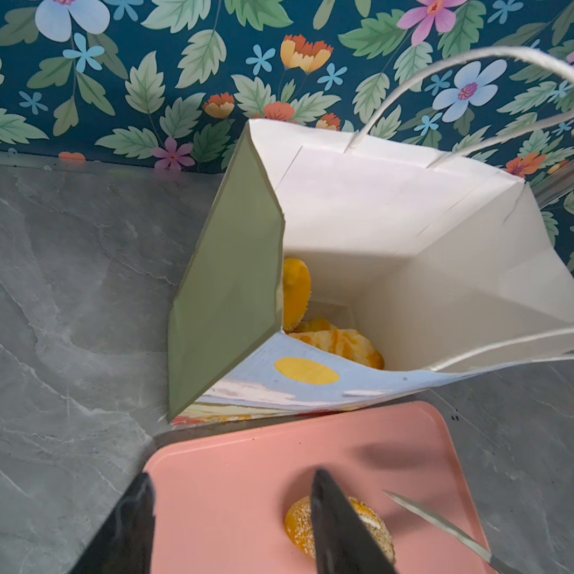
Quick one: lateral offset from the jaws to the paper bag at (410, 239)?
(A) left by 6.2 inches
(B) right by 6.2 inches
B
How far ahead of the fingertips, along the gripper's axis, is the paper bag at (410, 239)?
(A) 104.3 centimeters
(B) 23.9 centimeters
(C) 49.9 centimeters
B
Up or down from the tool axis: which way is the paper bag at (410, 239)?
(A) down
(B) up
A
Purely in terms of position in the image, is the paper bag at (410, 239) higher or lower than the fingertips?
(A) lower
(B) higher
B
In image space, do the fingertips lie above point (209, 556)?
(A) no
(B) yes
B
